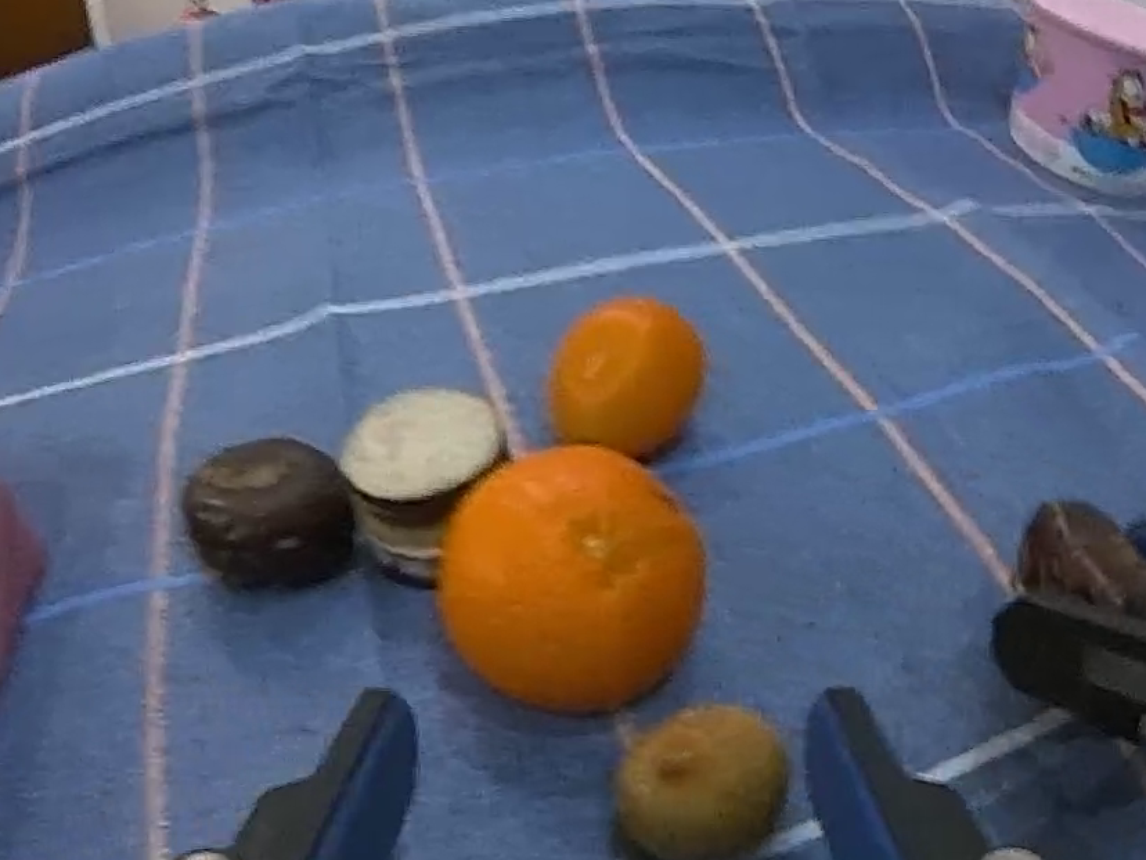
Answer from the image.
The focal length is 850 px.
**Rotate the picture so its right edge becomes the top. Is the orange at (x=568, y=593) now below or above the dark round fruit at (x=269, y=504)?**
above

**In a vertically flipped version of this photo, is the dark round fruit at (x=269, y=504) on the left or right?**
left

